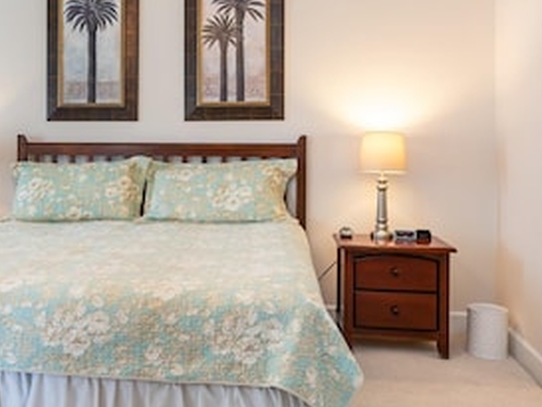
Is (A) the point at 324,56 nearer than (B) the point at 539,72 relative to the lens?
No

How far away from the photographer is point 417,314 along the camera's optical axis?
12.2 feet

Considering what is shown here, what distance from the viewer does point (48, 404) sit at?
2.04 meters

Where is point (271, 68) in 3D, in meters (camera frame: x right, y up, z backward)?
(-0.01, 0.91, -4.09)

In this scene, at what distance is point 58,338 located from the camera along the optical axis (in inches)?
77.7

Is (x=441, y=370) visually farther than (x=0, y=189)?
No

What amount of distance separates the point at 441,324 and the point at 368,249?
0.57m

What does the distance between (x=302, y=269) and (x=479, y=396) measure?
129 cm

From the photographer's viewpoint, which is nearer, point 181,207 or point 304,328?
point 304,328

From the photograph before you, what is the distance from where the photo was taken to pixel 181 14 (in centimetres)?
411

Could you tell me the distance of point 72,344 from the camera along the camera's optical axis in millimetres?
1972

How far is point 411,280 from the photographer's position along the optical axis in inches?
146

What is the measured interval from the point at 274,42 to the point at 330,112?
594 mm

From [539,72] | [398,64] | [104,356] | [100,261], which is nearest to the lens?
[104,356]

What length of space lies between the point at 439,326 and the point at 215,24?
234 centimetres

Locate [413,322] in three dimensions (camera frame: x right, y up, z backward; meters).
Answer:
(0.78, -0.66, -3.72)

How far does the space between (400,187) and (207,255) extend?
1.92 m

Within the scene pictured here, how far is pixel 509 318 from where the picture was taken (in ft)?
12.7

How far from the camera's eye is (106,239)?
2.94 m

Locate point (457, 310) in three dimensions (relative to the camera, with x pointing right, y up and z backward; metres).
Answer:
(1.15, -0.66, -4.20)

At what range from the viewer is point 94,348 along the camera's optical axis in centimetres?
197

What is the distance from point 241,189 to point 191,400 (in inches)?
71.2

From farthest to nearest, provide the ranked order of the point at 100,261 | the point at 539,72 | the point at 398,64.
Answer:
the point at 398,64
the point at 539,72
the point at 100,261
